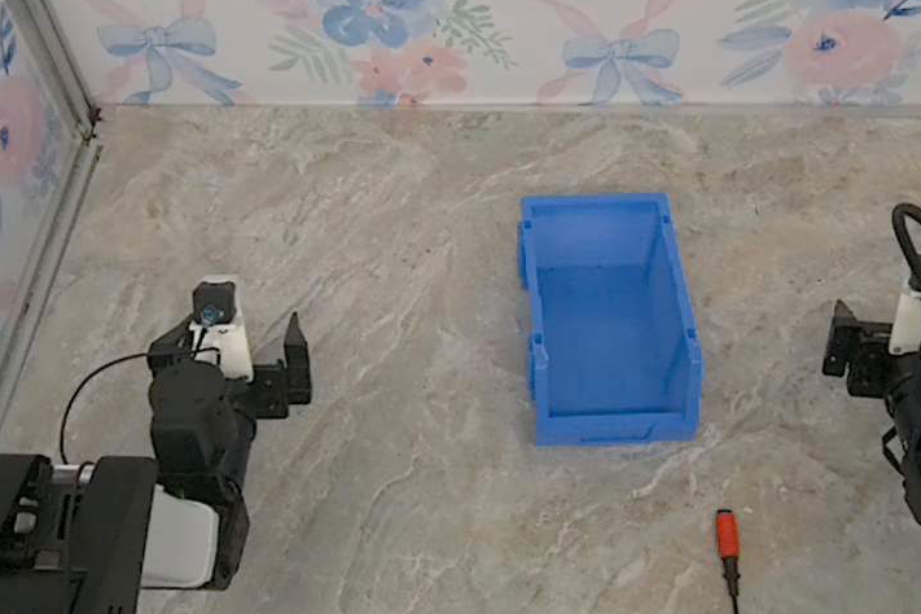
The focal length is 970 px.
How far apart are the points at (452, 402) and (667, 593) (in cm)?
27.2
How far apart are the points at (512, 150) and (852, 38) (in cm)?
43.9
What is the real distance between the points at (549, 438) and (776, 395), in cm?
24.5
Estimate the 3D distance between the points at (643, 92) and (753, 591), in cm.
63.0
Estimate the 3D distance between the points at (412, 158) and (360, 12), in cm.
18.4
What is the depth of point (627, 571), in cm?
87.3
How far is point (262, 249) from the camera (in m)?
1.095
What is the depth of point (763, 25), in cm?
116.3
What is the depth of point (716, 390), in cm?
98.5
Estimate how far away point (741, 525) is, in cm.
89.5
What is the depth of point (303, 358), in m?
0.863
